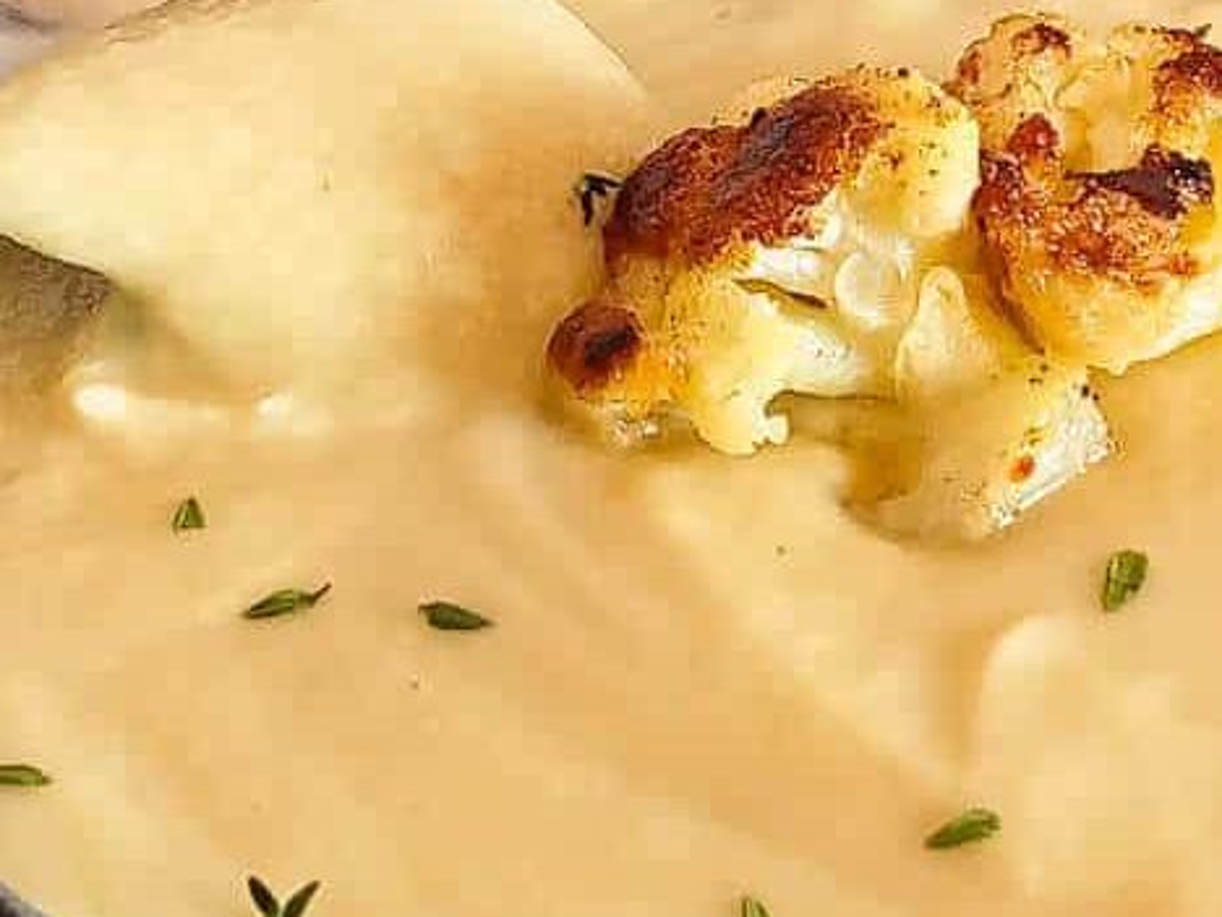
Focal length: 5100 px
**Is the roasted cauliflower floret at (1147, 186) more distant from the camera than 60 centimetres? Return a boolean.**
False

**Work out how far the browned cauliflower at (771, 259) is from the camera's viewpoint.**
34.8 centimetres or so.

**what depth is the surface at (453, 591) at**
Approximately 34.5 centimetres.

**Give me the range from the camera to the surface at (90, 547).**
Close to 35.3 centimetres.

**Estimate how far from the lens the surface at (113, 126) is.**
Maybe 37.3 centimetres.

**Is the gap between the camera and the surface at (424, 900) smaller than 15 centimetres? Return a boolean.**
False

